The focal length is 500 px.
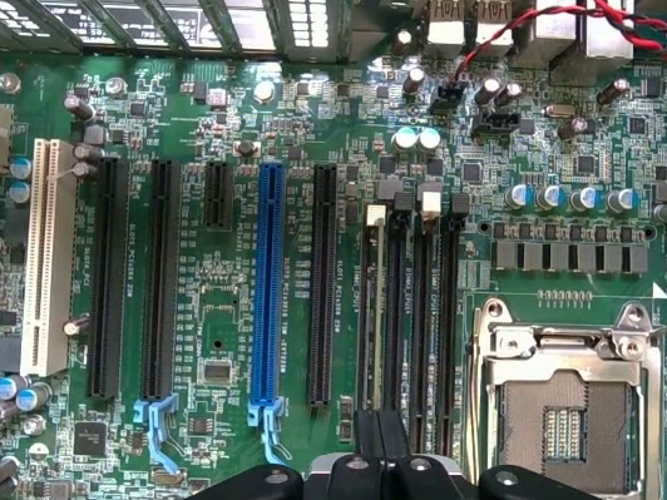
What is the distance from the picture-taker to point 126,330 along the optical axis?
191 mm

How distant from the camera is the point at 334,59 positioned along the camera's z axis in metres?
0.194

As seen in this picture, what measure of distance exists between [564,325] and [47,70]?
0.229 m

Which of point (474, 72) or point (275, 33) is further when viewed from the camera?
point (474, 72)

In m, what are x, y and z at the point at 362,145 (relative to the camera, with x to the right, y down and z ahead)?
(0.012, -0.041, 0.195)

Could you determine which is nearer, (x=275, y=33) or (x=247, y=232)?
(x=275, y=33)

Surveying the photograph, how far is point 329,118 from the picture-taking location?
19.6 centimetres

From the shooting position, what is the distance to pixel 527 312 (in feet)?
0.634

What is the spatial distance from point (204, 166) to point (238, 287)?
0.048 metres

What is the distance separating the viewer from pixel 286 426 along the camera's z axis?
19.2 cm

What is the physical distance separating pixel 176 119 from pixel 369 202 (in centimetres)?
8.3

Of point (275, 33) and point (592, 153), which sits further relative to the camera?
point (592, 153)

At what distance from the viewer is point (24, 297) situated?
0.630 ft

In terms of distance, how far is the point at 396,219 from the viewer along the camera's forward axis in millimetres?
181

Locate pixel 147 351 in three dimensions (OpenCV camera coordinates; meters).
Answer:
(-0.070, 0.038, 0.186)

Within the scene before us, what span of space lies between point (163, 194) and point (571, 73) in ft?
0.535

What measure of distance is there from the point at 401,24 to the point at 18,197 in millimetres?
162

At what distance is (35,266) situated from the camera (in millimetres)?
178

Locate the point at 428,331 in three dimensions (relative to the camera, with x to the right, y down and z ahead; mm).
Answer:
(37, 32, 192)

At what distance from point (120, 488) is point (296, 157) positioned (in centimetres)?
14.4

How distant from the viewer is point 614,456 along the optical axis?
0.623ft
